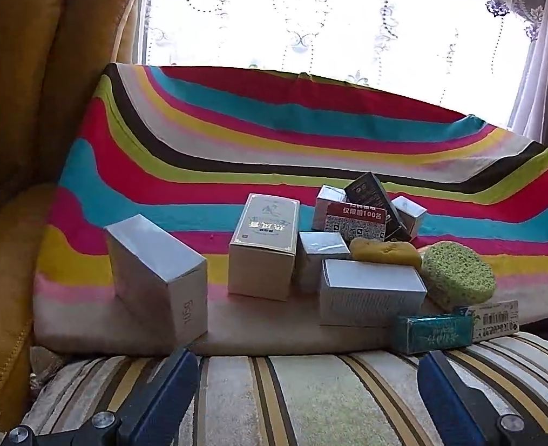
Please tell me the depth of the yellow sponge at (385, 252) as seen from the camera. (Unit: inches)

Approximately 10.5 inches.

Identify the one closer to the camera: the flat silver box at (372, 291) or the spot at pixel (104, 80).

Pretty sure it's the flat silver box at (372, 291).

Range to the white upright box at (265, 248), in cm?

About 24.9 centimetres.

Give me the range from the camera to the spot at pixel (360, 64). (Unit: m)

I'd say 0.717 metres.

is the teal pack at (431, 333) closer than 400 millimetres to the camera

Yep

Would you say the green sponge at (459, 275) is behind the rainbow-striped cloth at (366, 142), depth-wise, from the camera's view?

Nope

